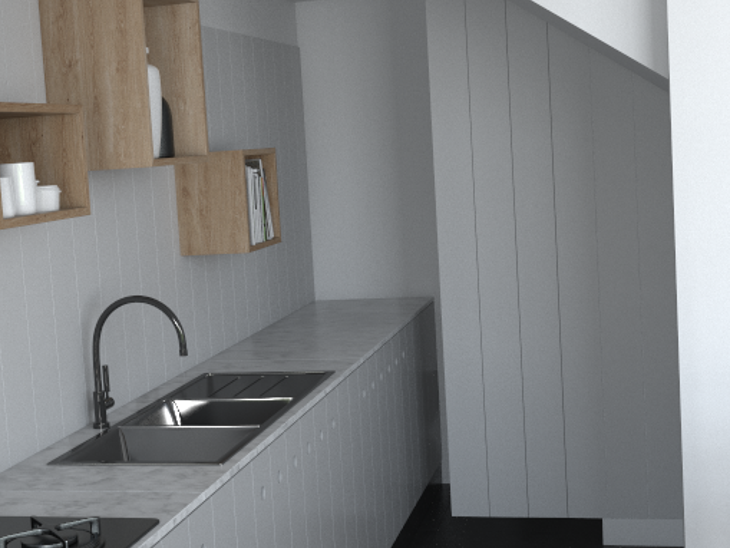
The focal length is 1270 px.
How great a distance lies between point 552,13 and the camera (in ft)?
12.7

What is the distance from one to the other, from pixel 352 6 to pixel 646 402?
2266 millimetres

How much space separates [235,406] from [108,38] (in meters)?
1.17

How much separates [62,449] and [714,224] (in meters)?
1.89

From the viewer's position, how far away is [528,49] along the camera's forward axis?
4844 mm

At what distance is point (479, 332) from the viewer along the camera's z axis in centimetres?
501

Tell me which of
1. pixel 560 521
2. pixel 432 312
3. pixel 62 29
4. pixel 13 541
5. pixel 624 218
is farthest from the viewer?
pixel 432 312

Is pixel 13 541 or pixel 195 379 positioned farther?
pixel 195 379

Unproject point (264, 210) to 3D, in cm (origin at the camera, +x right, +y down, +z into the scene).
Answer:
(-35, -22, 442)

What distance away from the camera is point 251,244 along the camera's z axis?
14.1 ft

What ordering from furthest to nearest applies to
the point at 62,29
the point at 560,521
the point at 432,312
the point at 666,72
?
the point at 432,312 → the point at 560,521 → the point at 666,72 → the point at 62,29

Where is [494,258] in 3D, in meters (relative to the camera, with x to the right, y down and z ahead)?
(0.50, -0.06, 4.96)

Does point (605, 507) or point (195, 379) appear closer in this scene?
point (195, 379)

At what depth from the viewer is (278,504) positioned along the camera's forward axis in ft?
10.9

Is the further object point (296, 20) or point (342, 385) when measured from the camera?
point (296, 20)

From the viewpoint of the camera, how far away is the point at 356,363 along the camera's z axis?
426 centimetres

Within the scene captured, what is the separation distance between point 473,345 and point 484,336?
53 mm

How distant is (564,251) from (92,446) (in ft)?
7.41

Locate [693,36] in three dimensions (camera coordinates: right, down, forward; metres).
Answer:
(0.91, -0.66, 3.56)

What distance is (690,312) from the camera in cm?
365

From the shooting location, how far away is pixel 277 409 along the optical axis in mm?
3749

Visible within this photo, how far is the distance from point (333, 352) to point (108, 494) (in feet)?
5.90

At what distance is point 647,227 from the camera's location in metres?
4.83
